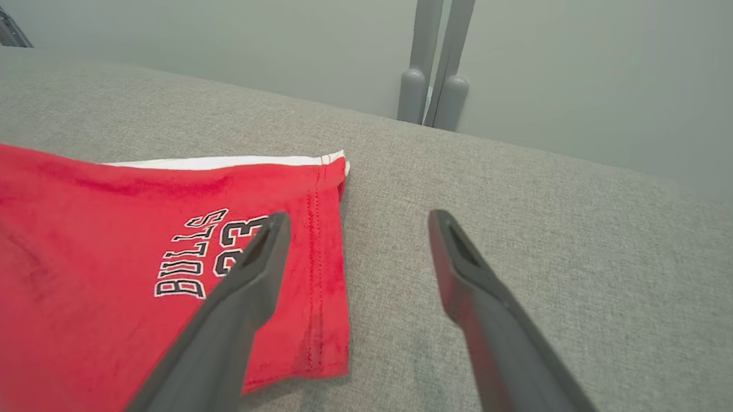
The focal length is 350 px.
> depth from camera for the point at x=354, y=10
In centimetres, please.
52.3
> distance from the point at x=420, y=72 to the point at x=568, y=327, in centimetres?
47.5
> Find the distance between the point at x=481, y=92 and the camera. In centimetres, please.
57.6
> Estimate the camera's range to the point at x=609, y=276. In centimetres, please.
22.2
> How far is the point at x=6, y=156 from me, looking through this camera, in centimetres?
19.9
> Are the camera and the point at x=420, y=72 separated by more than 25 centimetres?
yep
